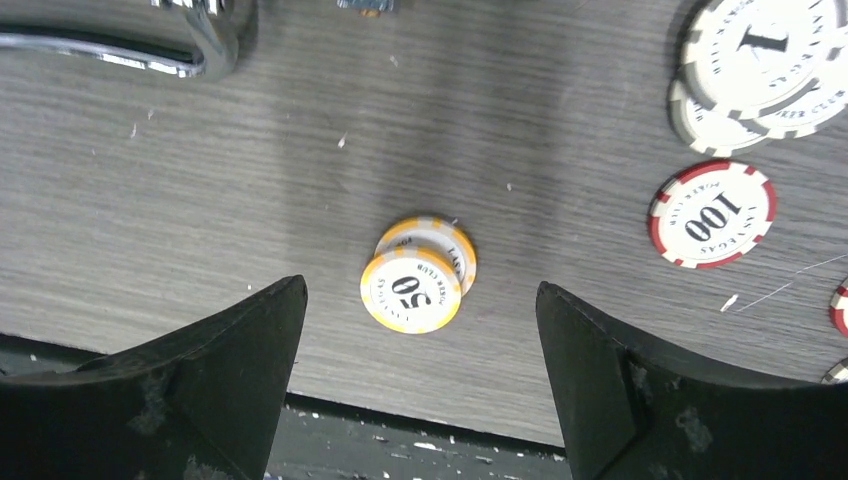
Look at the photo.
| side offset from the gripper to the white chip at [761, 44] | right: 10 centimetres |
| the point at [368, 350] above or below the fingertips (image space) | below |
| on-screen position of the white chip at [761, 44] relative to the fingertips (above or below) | above |
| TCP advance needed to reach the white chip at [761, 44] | 4 centimetres |
